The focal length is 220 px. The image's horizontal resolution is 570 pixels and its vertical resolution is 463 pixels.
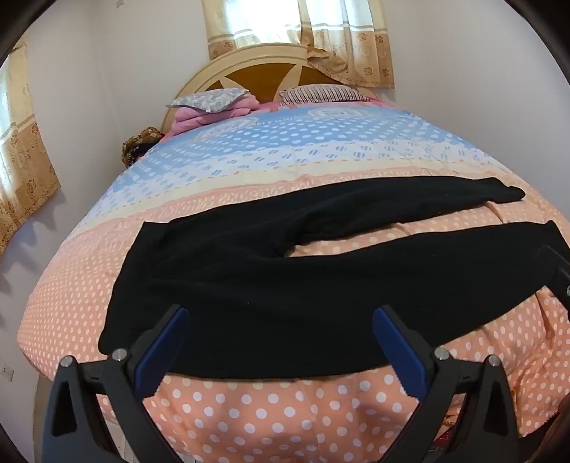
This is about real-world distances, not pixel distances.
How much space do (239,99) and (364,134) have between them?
99.7 cm

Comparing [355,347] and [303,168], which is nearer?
[355,347]

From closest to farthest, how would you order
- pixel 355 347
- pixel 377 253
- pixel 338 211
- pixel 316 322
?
pixel 355 347 < pixel 316 322 < pixel 377 253 < pixel 338 211

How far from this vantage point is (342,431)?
0.429ft

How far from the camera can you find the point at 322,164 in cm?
50.1

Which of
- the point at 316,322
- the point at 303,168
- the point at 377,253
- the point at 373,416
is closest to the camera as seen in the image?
the point at 373,416

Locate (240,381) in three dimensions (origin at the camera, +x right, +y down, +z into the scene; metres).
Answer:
(-0.043, 0.146, 0.179)

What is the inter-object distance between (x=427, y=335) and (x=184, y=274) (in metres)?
0.312

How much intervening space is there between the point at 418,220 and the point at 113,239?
604mm

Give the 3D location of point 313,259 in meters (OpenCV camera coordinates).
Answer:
(0.034, 0.034, 0.266)

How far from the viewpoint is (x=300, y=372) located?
17.8cm

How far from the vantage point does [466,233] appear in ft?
0.842

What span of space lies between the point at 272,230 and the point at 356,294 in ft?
0.488

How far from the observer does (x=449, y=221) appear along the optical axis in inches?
11.56

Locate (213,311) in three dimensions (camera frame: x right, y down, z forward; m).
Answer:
(-0.083, 0.091, 0.235)

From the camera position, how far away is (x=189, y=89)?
149.3cm

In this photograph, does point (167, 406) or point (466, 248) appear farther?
point (466, 248)

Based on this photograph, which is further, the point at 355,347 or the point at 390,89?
the point at 390,89

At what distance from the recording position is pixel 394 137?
0.643 meters

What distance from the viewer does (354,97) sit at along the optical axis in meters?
1.359

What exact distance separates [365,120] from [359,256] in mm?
821

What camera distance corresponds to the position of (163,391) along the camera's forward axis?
0.534ft

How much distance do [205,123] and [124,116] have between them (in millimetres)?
1109
